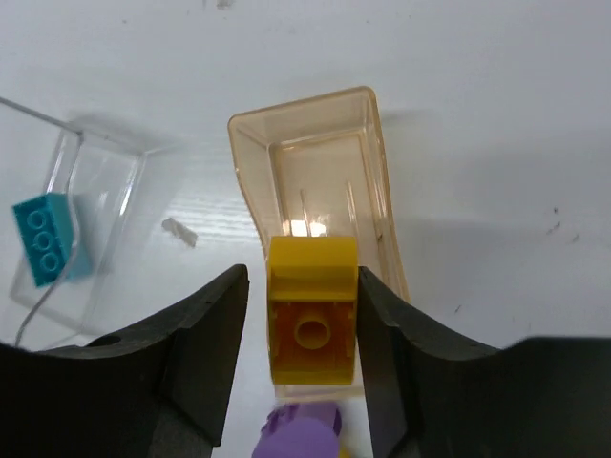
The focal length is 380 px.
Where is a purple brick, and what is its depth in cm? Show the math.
Position in the image: (298, 429)
Endpoints: (261, 429), (341, 429)
Size in the image = 341 - 261 = 80 px
Actual size ≈ 5.4 cm
Distance from the camera = focal length × actual size / size in the image = 380 × 5.4 / 80 = 25.6 cm
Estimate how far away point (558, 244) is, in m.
0.24
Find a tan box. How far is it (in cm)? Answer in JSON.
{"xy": [325, 162], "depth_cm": 25.9}
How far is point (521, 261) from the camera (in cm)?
24.3
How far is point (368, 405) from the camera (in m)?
0.11
